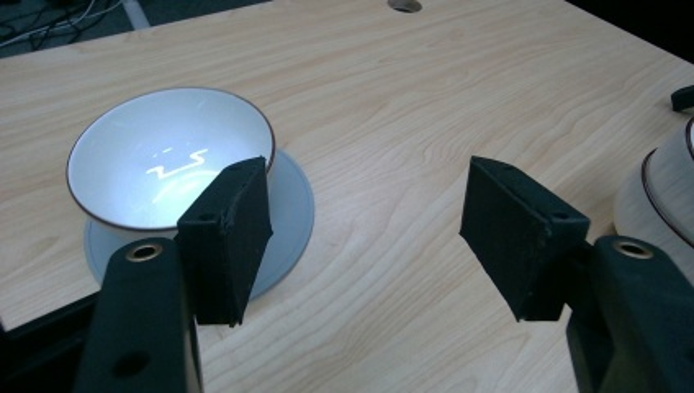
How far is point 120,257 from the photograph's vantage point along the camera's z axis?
68 millimetres

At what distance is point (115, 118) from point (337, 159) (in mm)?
162

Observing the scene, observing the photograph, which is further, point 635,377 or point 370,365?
point 370,365

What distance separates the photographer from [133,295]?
0.192 feet

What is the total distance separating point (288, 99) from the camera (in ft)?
1.142

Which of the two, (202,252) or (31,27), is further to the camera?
(31,27)

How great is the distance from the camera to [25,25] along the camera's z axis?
1406 mm

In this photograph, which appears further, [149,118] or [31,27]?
[31,27]

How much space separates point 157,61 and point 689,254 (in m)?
0.464

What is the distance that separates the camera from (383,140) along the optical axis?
1.064ft

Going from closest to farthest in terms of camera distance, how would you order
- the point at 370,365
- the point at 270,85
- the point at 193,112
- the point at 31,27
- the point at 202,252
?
the point at 202,252
the point at 370,365
the point at 193,112
the point at 270,85
the point at 31,27

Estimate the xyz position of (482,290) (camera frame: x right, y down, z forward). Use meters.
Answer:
(0.094, 0.065, 0.242)

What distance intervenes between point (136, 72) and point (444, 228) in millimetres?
331

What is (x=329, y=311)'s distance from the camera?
224 mm

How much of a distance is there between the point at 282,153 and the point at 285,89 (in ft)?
0.305

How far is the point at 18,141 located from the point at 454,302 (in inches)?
14.17

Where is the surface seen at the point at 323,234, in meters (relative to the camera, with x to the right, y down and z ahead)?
(-0.016, 0.028, 0.258)

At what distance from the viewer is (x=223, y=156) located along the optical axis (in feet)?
0.741

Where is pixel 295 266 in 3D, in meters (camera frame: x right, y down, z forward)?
(-0.034, 0.048, 0.241)

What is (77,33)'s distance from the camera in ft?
4.611

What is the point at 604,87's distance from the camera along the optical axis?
0.415 metres

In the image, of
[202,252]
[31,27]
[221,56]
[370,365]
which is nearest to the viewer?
[202,252]
